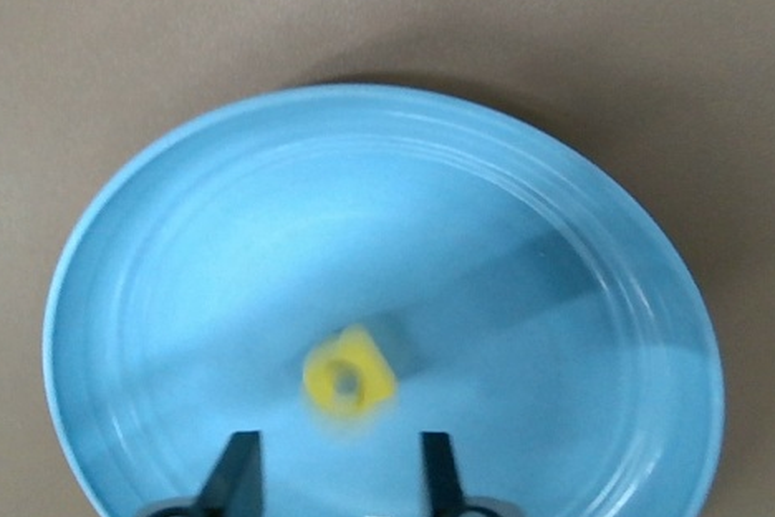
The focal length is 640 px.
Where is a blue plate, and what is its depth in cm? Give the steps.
Pixel: (174, 234)
Edges: (52, 413), (690, 280)
Apparent size = sqrt((690 - 52)^2 + (413 - 280)^2) = 652 px
Actual size ≈ 19.0 cm
Distance = focal length * actual size / apparent size = 640 * 19.0 / 652 = 18.7 cm
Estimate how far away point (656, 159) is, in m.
0.175
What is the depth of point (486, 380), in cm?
19.5
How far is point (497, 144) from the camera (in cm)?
16.2
